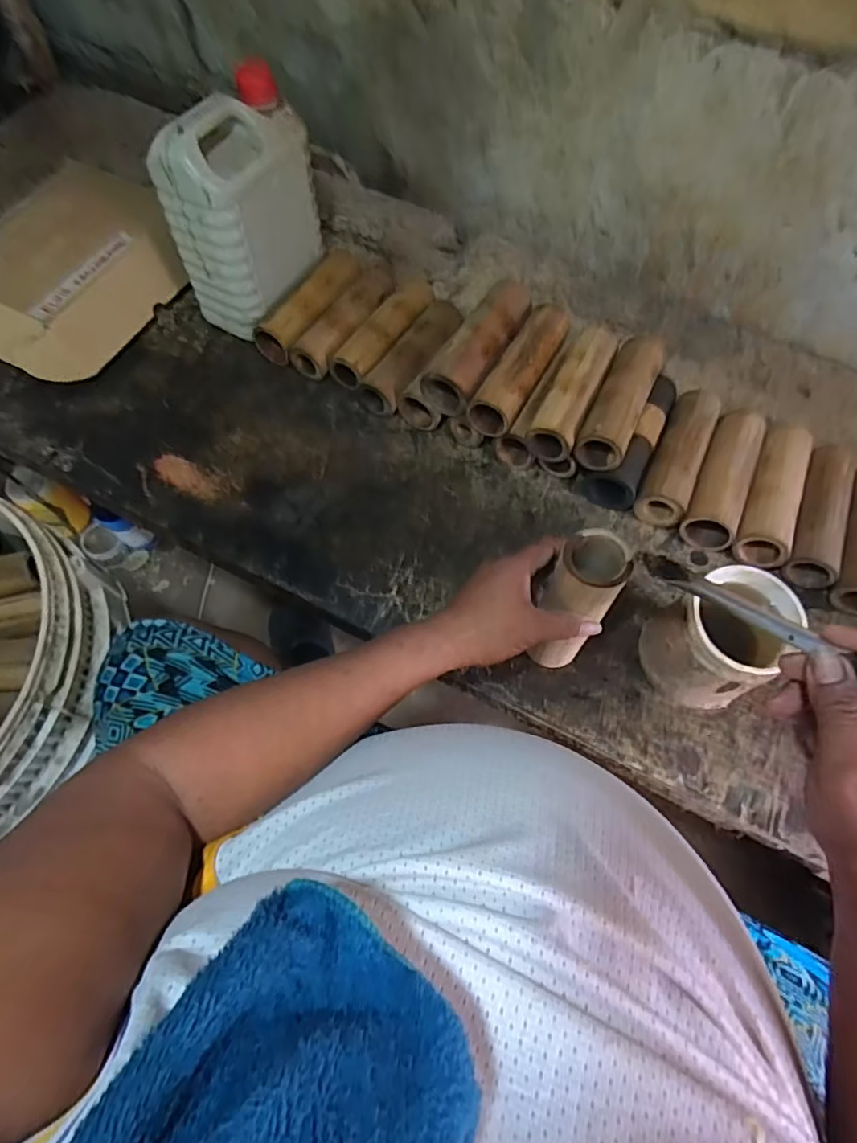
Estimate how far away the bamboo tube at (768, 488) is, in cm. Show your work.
Endpoints: (798, 426), (757, 567)
Real size ~ 16.6 cm
Size in the image = sqrt((798 - 757)**2 + (567 - 426)**2) = 147 px
Focal length ~ 570 px
Distance = focal length * real size / size in the image = 570 * 16.6 / 147 = 64.4 cm
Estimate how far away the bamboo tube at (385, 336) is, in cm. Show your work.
Endpoints: (425, 281), (336, 381)
Real size ~ 17.4 cm
Size in the image = sqrt((425 - 336)**2 + (381 - 281)**2) = 134 px
Distance = focal length * real size / size in the image = 570 * 17.4 / 134 = 74.0 cm
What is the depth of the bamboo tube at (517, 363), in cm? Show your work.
Endpoints: (557, 307), (479, 432)
Real size ~ 17.1 cm
Size in the image = sqrt((557 - 479)**2 + (432 - 307)**2) = 147 px
Distance = focal length * real size / size in the image = 570 * 17.1 / 147 = 66.3 cm
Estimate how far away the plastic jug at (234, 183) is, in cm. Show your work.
Endpoints: (255, 60), (248, 340)
Real size ~ 34.0 cm
Size in the image = sqrt((255 - 248)**2 + (340 - 60)**2) = 280 px
Distance = focal length * real size / size in the image = 570 * 34.0 / 280 = 69.2 cm
